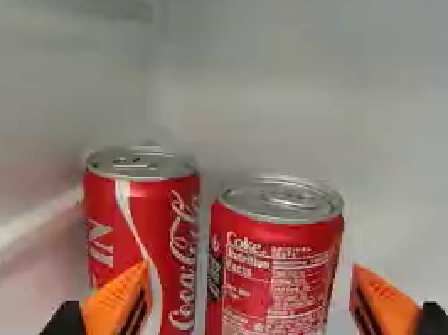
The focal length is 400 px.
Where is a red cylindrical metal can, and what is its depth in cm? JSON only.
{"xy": [277, 224], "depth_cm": 15.4}
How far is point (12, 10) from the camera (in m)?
0.152
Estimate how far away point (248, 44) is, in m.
0.258
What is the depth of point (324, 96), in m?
0.258
